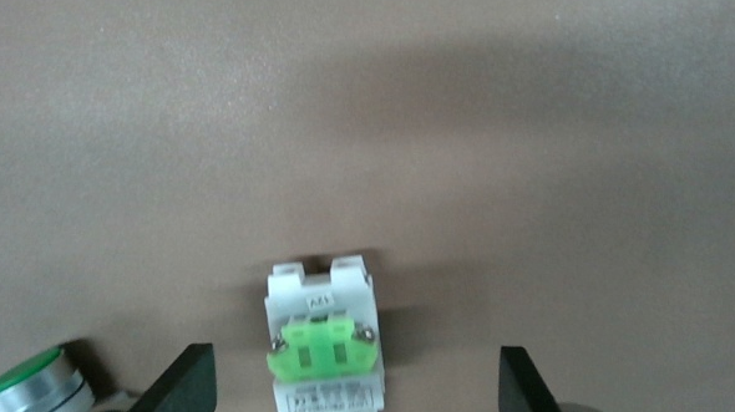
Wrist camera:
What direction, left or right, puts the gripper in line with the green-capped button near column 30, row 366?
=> Left
